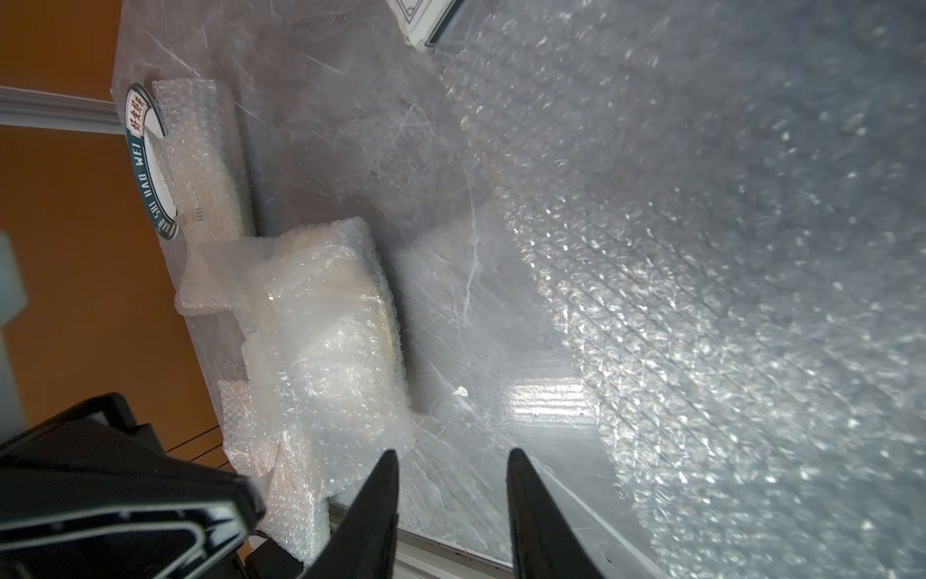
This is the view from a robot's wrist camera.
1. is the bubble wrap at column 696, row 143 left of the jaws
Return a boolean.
False
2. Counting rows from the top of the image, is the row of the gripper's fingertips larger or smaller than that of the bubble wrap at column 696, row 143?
Larger.
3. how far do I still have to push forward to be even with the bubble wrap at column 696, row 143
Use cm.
7.1 cm.
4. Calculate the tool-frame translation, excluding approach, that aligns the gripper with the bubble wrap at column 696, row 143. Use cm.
9.2 cm right and 7.7 cm up.
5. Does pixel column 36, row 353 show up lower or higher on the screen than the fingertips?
Higher.
